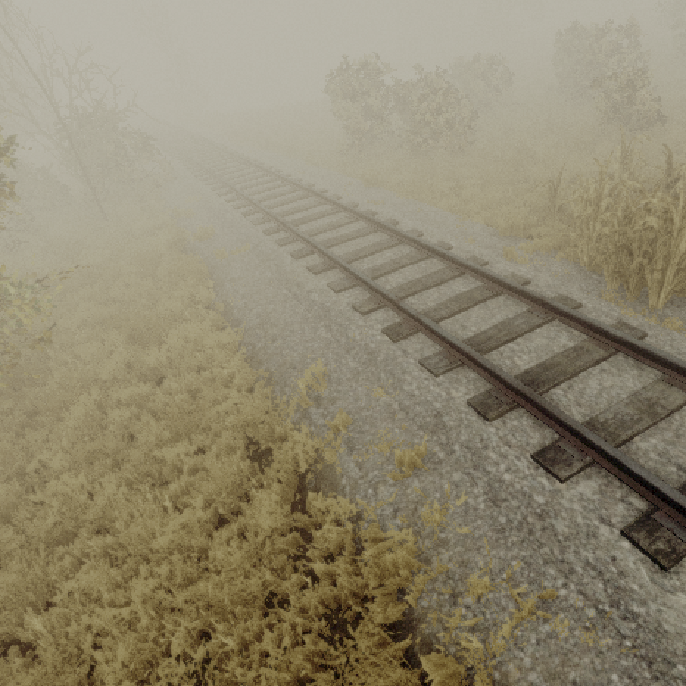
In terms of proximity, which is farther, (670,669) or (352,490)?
(352,490)

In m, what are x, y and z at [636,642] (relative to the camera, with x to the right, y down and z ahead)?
(2.06, 2.10, 3.01)

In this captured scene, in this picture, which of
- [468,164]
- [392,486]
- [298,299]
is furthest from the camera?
[468,164]

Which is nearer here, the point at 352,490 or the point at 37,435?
the point at 352,490

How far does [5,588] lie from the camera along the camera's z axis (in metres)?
4.82

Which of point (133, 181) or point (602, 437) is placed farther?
point (133, 181)

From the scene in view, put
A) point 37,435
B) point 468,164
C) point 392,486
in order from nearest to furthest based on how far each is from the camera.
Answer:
point 392,486, point 37,435, point 468,164

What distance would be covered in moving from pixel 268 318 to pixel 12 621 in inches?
202

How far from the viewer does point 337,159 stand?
18368 millimetres

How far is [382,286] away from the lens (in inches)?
323

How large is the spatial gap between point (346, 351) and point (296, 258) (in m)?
3.66

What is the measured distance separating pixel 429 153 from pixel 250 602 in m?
16.2

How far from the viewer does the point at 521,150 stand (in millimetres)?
14612

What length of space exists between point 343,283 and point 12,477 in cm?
557

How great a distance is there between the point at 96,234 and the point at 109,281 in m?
5.29

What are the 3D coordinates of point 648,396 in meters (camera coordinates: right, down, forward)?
(3.23, 0.57, 4.63)

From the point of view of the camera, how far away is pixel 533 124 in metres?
17.6

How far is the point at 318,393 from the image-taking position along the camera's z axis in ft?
20.7

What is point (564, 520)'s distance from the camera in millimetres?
3796

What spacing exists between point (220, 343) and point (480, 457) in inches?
206

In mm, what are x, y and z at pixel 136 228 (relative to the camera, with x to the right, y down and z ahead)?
(-6166, -3421, 15225)

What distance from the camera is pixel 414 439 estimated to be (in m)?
5.18
